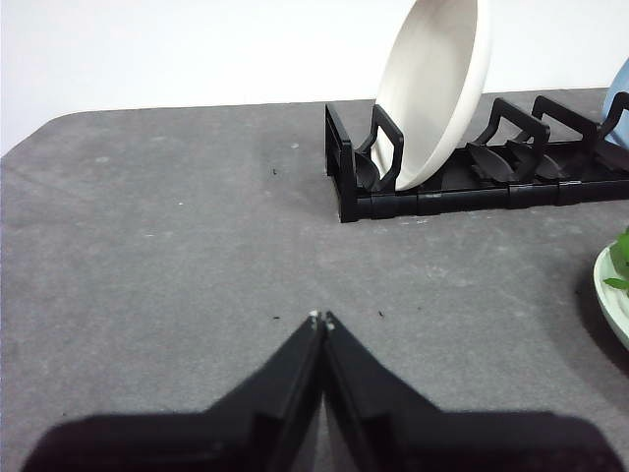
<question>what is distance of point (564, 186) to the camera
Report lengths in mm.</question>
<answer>428</answer>
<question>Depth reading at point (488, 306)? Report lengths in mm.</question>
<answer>315</answer>
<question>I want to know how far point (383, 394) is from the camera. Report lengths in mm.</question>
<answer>84</answer>
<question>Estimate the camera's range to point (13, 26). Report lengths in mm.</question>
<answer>631</answer>
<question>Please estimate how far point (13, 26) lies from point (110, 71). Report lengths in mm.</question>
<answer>138</answer>
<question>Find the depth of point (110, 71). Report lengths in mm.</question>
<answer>678</answer>
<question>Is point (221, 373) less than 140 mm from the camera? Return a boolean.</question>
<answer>False</answer>
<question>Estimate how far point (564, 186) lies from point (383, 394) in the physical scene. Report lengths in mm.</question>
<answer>416</answer>
